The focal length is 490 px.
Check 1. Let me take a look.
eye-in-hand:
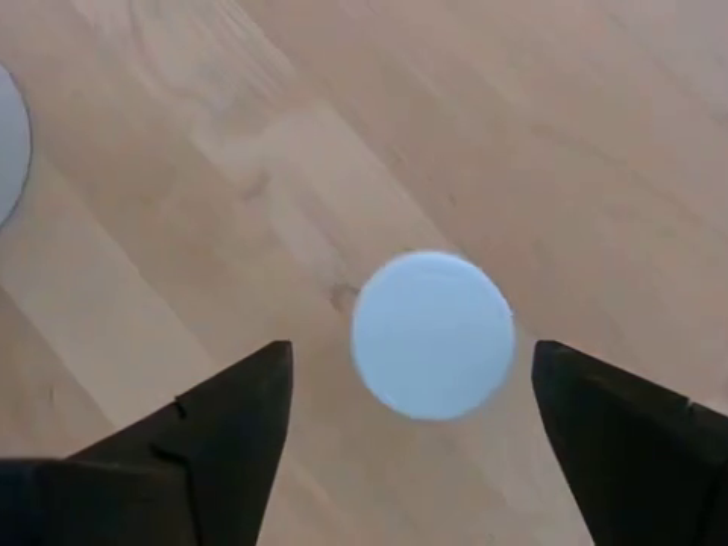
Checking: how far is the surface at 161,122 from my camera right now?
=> Roughly 0.185 meters from the viewpoint.
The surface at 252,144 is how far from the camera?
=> About 0.182 meters.
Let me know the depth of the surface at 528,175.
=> Somewhere near 0.173 meters.
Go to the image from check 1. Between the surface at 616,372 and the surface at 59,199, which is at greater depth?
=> The farther one is the surface at 59,199.
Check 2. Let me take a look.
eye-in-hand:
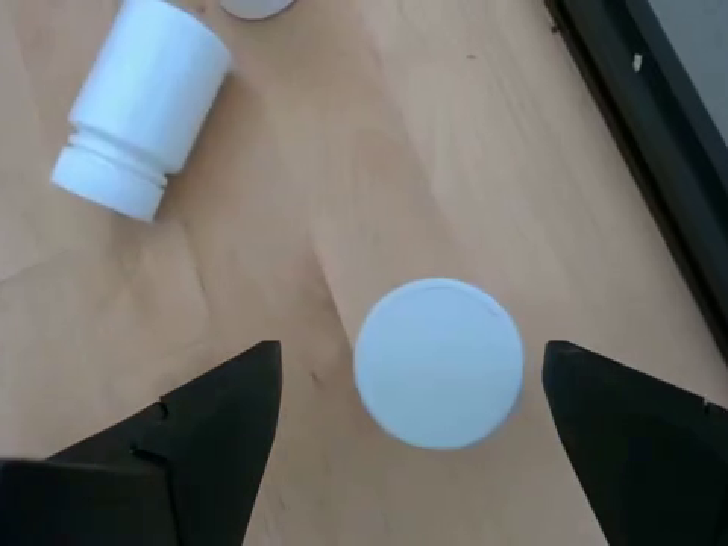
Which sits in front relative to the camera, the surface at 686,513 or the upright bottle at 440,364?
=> The surface at 686,513 is closer.
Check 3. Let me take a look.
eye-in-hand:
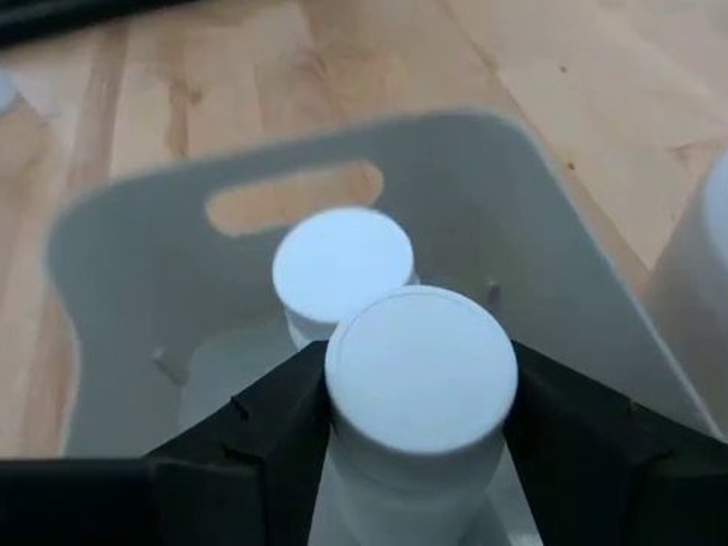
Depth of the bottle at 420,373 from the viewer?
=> Roughly 0.090 meters from the viewpoint.
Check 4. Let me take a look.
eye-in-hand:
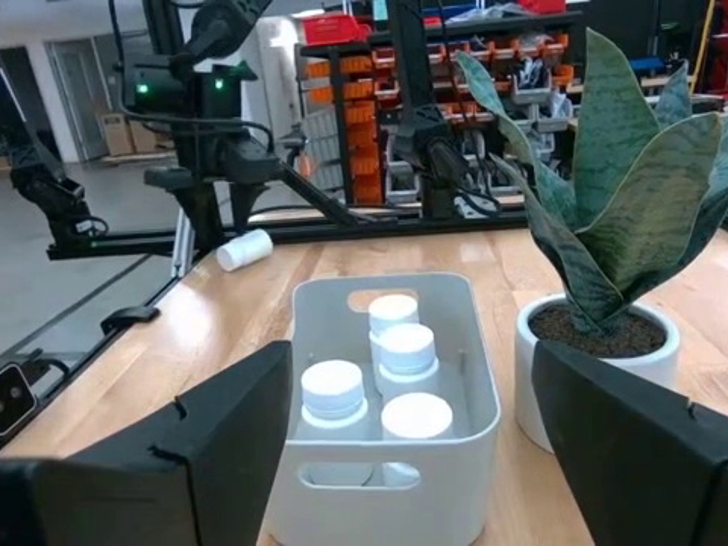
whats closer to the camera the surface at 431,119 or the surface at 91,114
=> That would be the surface at 431,119.
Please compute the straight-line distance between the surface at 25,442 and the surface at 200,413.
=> The distance is about 0.395 meters.
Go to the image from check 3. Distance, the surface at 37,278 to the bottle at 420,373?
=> It's about 0.227 meters.
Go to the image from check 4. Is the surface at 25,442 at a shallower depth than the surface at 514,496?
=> No.
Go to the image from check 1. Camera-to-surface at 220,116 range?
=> Its depth is about 0.183 meters.
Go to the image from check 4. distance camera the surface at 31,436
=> Maybe 0.373 meters.
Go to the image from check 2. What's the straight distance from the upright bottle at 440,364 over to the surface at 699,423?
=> I get 0.045 meters.
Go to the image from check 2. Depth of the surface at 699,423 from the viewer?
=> Somewhere near 0.066 meters.
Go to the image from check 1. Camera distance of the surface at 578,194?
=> It's about 0.171 meters away.
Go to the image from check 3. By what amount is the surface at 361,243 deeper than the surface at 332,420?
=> 0.031 meters more distance.
